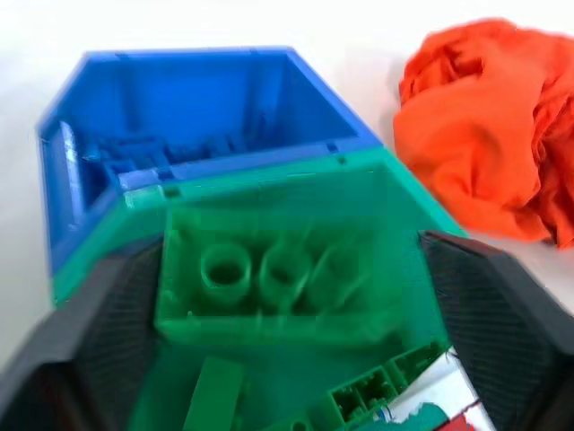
is the surface at (312,171) more distant from the lens than the surface at (482,244) Yes.
From where this photo was taken, how far away is the surface at (378,155), in millimeters? Tell me briefly. Maybe 174 millimetres.
Give an estimate of the distance between the surface at (446,95) and the surface at (504,215). Answer in millimeters. Answer in a sentence. My estimate is 103 millimetres.
